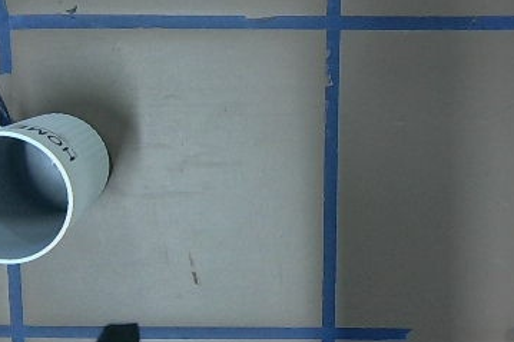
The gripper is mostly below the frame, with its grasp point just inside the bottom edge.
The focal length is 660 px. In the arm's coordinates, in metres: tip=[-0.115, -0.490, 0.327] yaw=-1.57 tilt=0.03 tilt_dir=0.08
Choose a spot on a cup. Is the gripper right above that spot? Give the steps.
Cup: pixel (13, 185)
Where the gripper would land: (307, 141)
Gap right in the picture: about -0.216 m
Gap up in the picture: about -0.027 m
Picture right, in the arm's axes = (cos(yaw), sin(yaw)) = (cos(-1.57), sin(-1.57)) = (0.001, -1.000)
Picture up, in the arm's axes = (-sin(yaw), cos(yaw)) = (1.000, 0.001)
Move = gap right * picture right + gap up * picture up = -0.216 * (0.001, -1.000) + (-0.027) * (1.000, 0.001) = (-0.027, 0.216) m
Target = tip + move = (-0.115, -0.490) + (-0.027, 0.216) = (-0.142, -0.274) m
Length of the move = sqrt((-0.027)^2 + 0.216^2) = 0.218 m
Lined up (within 0.02 m)? 0.218 >= 0.02, so no
